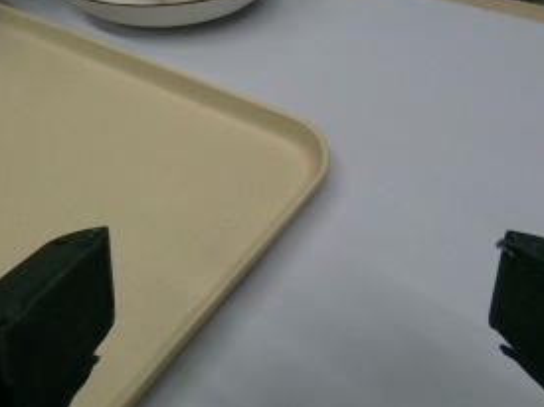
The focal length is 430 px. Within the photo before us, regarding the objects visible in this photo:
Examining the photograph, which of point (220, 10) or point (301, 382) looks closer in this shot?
point (301, 382)

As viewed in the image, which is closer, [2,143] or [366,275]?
[366,275]

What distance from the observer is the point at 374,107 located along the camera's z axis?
10.50 inches

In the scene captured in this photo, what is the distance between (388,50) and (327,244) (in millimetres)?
184

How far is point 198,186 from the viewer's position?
21.3 centimetres

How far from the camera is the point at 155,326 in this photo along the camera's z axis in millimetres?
163

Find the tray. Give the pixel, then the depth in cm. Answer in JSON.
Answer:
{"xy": [40, 143], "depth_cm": 23.4}

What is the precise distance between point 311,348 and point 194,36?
9.99 inches

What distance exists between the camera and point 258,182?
0.215m

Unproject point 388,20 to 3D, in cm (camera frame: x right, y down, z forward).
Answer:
(9.2, -14.4, 34.4)

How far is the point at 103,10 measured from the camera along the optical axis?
30.8 centimetres

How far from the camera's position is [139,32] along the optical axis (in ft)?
1.076

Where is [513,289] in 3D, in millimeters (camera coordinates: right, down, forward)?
(46, 16, 82)

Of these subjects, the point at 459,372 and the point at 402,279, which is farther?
the point at 402,279

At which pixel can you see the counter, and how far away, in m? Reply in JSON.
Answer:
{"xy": [475, 125], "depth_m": 0.256}

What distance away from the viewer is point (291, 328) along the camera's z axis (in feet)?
0.548

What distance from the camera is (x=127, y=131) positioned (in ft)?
0.793

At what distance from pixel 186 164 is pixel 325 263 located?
89 mm

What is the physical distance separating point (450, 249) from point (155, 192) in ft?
0.461
